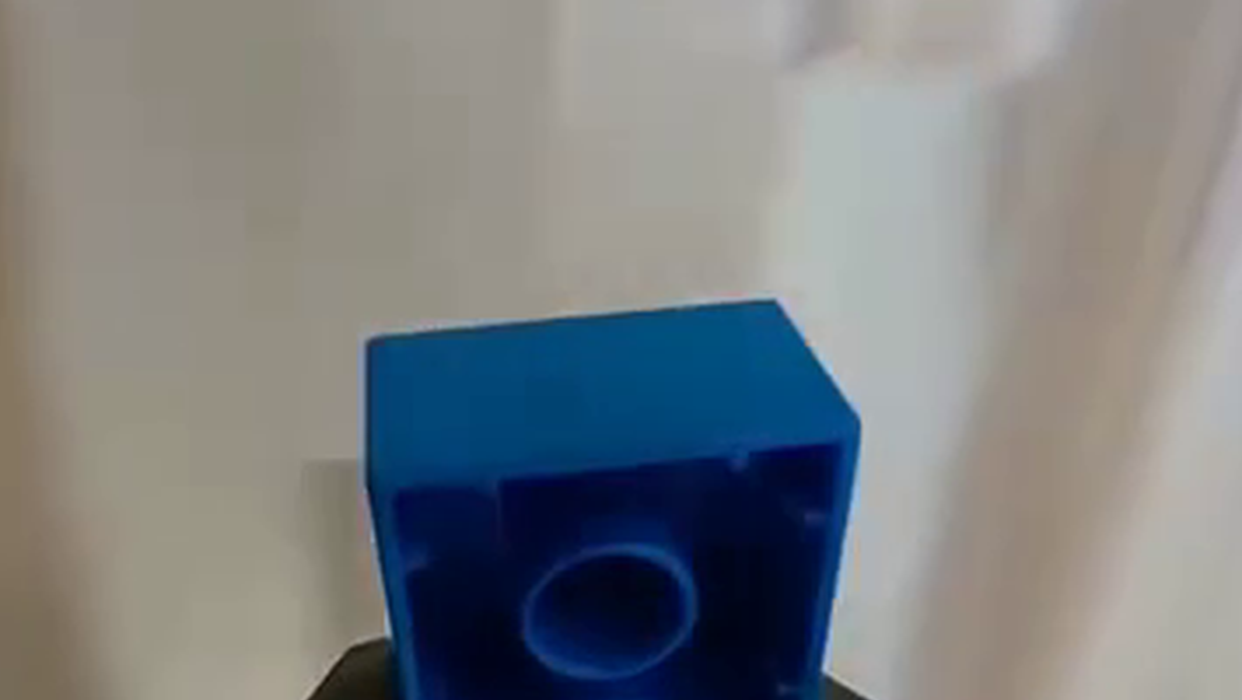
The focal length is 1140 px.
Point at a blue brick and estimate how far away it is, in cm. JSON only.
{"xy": [614, 453], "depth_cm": 7.1}
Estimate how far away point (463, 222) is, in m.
0.208
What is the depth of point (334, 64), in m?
0.195
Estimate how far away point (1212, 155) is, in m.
0.197
